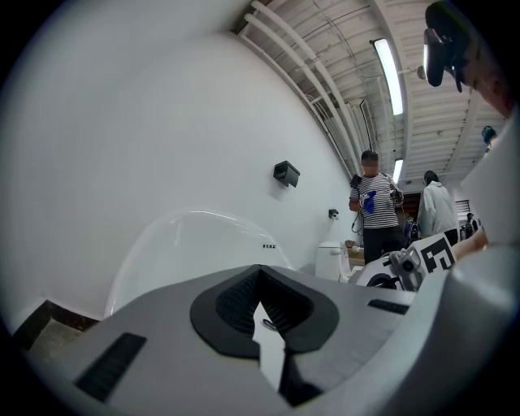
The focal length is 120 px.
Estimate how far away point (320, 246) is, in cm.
86.5
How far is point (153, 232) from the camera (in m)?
0.160
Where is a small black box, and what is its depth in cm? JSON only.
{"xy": [287, 171], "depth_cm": 76.6}
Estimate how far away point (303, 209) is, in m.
1.012
